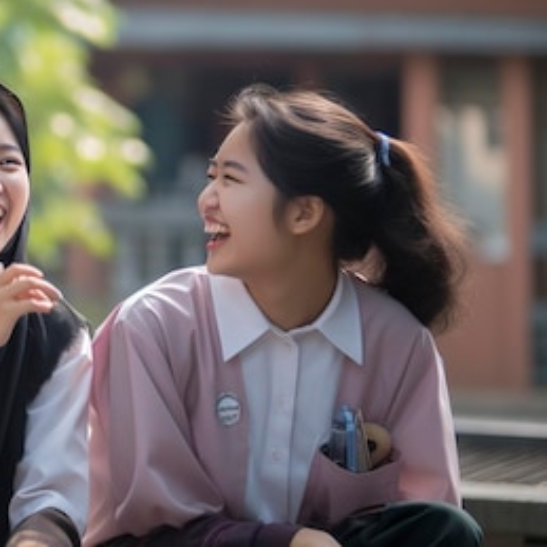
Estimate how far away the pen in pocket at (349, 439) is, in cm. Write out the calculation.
Edge pixels: (346, 405), (346, 470)
Physical size: about 13.4 cm
Apparent size = 470 - 405 = 65 px
Focal length: about 3730 px
Distance = focal length * physical size / apparent size = 3730 * 13.4 / 65 = 769.0 cm
